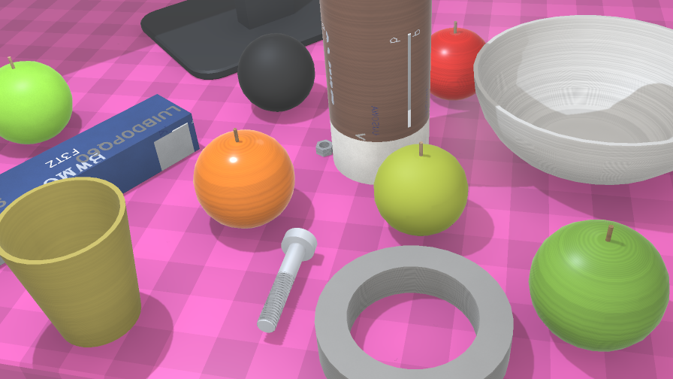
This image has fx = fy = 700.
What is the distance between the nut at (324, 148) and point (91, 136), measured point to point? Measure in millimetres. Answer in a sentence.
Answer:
They're about 181 millimetres apart.
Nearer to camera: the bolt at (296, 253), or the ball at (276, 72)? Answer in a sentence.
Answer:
The bolt is the nearer one.
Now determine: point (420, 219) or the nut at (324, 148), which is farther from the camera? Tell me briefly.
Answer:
Looks like the nut at (324, 148).
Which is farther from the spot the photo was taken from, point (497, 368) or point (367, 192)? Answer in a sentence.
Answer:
Point (367, 192) is further.
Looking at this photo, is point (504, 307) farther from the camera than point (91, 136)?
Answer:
No.
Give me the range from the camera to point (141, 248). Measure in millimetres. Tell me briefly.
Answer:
Roughly 496 millimetres from the viewpoint.
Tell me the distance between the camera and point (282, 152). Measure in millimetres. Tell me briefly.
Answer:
Looks like 484 millimetres.
